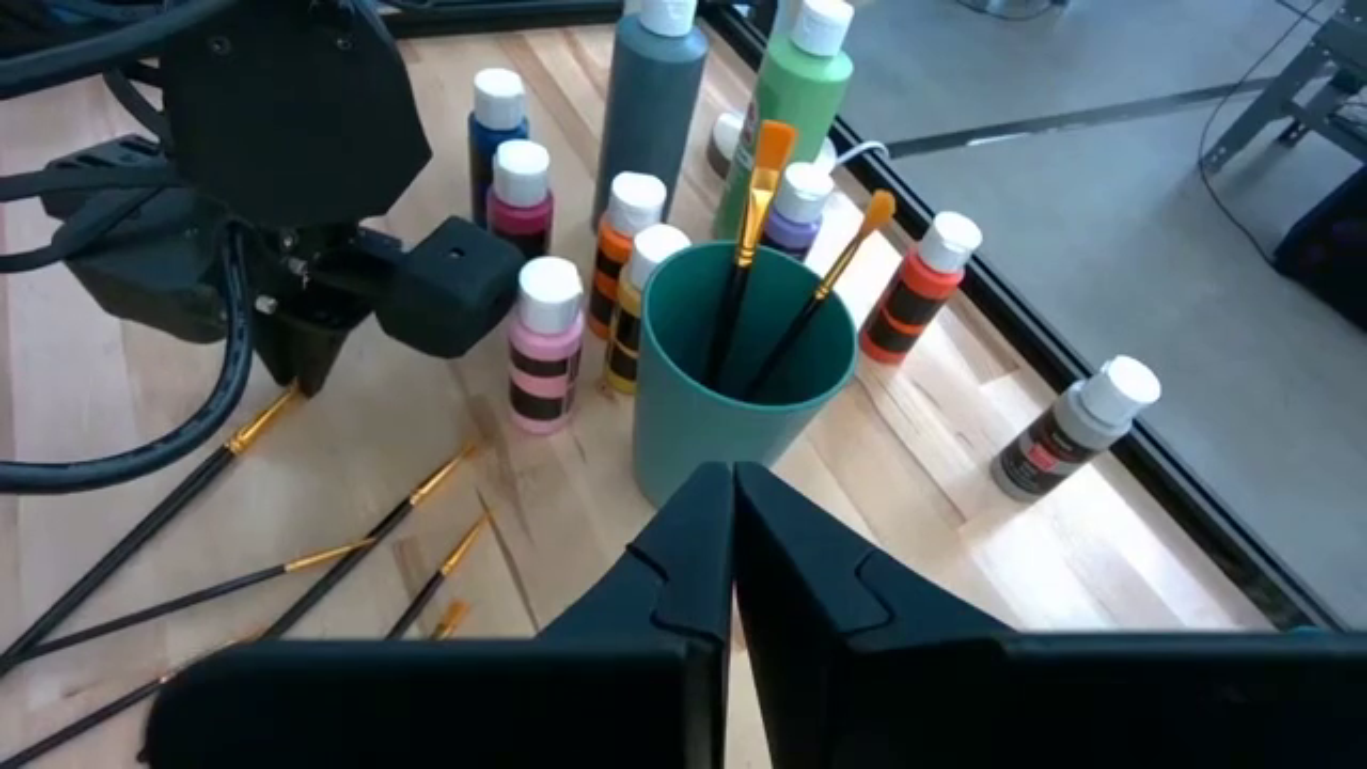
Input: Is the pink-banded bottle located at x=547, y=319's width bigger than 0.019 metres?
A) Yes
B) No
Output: A
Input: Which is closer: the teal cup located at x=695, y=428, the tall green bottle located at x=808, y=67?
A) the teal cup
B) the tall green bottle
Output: A
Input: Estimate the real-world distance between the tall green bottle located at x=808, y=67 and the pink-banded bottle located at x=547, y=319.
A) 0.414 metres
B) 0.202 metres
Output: B
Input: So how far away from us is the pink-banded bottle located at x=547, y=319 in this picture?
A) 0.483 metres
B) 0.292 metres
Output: B
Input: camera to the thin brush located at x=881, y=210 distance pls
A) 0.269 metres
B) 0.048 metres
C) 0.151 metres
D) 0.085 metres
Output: A
